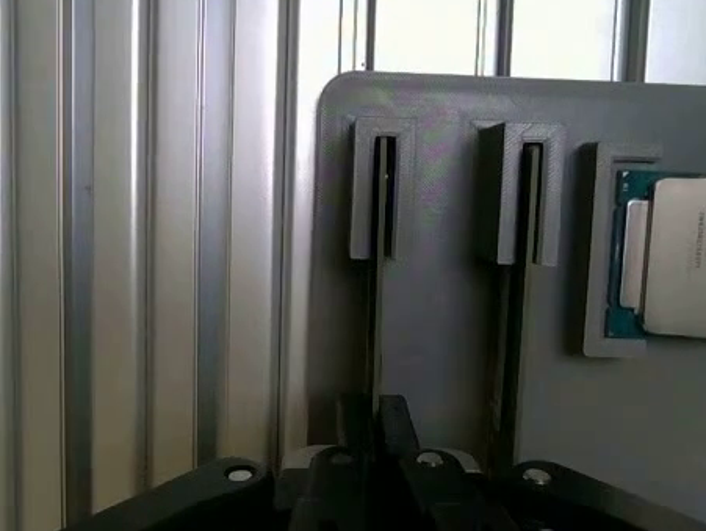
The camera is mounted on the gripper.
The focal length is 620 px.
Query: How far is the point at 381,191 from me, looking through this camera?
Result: Its depth is about 0.15 m.
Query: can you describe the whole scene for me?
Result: a black gripper reaches in from the bottom toward a gray holder that sits on a ribbed metal surface. two thin upright boards stand in slots on the holder, and a chip with a metal lid and a green-blue edge rests in a frame on the right. the gripper's fingers are at the lower end of the left board.
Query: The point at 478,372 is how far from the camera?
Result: About 0.18 m from the camera.
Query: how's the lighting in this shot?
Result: it's uneven, with washed-out bright patches along the top and darker areas lower down.
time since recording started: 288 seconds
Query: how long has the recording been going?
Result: 288 seconds
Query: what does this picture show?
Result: a black robot gripper at a gray holder with thin boards and a processor-like chip in it, on a grooved metal surface.
